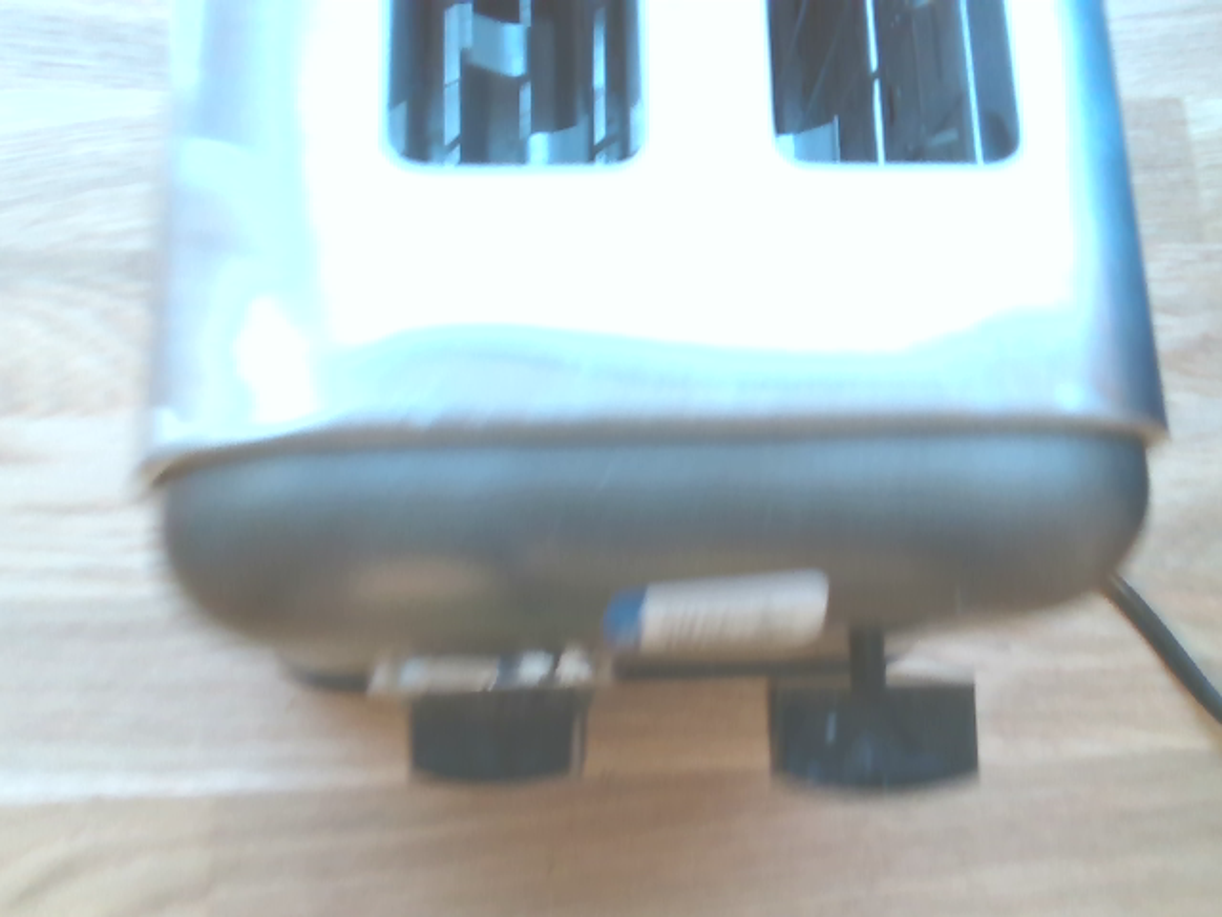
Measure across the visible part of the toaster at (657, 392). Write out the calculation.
Physical size ~ 14.2 cm
Endpoints: (153, 392), (1159, 392)
Size in pixels = 1159 - 153 = 1006 px
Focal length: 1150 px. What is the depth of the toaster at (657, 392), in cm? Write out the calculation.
Distance = focal length * physical size / size in pixels = 1150 * 14.2 / 1006 = 16.2 cm
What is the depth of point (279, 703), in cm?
32.0
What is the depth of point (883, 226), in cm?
16.4
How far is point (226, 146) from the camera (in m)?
0.16
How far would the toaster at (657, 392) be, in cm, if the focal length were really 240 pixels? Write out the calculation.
Distance = focal length * physical size / size in pixels = 240 * 14.2 / 1006 = 3.4 cm
